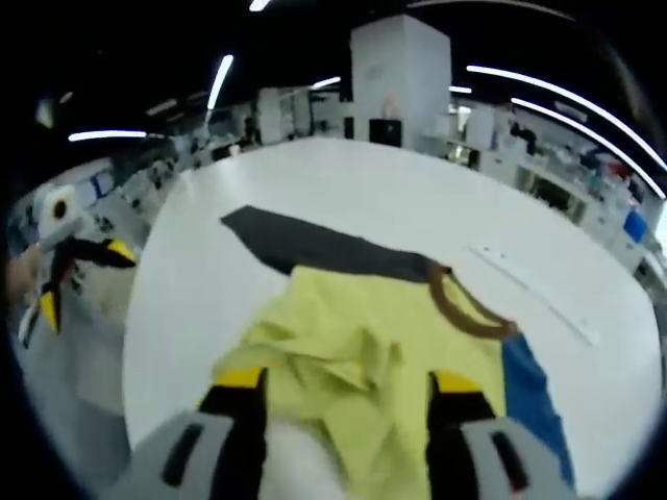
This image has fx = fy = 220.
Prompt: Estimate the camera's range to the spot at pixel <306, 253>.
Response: 32.8 cm from the camera.

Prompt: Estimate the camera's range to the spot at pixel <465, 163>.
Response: 234.5 cm from the camera.

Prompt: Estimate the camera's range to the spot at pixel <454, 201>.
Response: 49.5 cm from the camera.

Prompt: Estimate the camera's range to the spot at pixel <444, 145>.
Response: 248.9 cm from the camera.

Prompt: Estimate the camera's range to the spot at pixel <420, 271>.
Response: 28.5 cm from the camera.

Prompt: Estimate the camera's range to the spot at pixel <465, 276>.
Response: 28.4 cm from the camera.

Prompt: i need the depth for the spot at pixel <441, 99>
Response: Approximately 208.9 cm.

